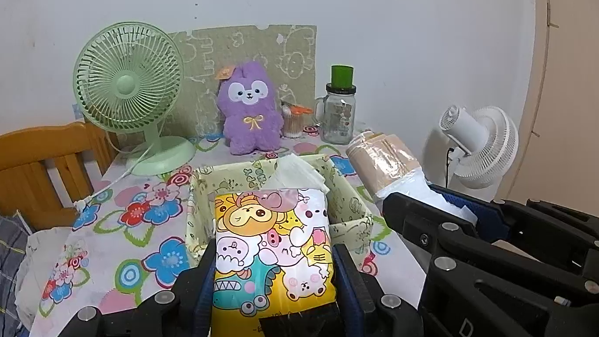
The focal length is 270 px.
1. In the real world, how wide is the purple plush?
5.0 in.
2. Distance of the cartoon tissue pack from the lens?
4.0 in.
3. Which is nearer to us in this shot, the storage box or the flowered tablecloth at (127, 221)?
The storage box.
